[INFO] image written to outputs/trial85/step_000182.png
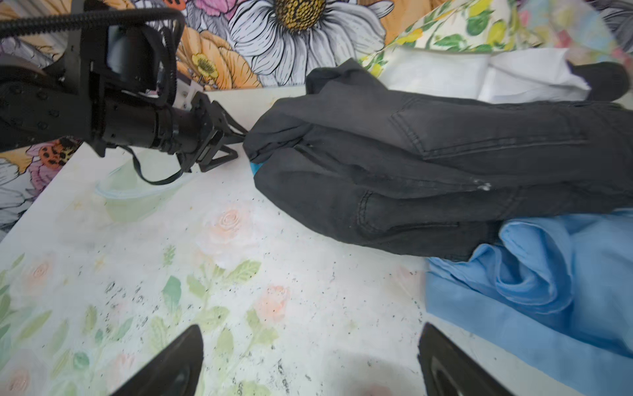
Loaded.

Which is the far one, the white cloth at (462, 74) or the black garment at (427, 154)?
The white cloth.
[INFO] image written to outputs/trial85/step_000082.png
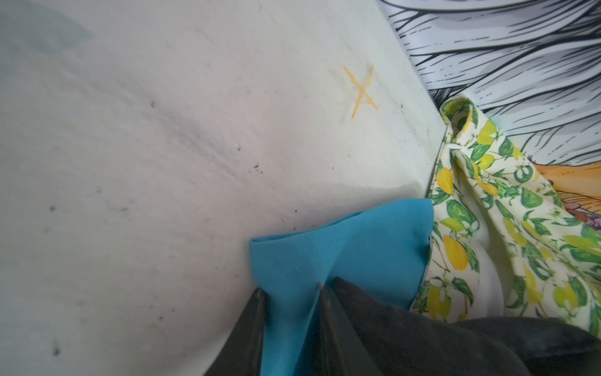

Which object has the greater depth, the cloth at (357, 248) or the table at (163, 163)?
The cloth.
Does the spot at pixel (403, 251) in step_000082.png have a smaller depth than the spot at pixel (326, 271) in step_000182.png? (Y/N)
Y.
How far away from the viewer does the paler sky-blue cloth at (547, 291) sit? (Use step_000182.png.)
19.1cm.
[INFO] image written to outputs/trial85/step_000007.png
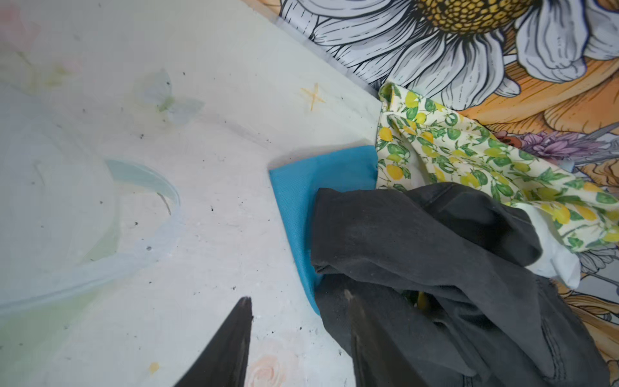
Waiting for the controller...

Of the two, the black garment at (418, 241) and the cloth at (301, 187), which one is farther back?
The cloth.
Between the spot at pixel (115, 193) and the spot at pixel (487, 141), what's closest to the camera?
The spot at pixel (115, 193).
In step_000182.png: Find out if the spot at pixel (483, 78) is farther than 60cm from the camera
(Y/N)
N.
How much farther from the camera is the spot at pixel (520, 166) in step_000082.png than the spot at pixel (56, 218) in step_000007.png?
8.2cm.
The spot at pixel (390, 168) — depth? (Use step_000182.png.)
21.3cm.
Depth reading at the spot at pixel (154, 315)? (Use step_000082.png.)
7.5cm.
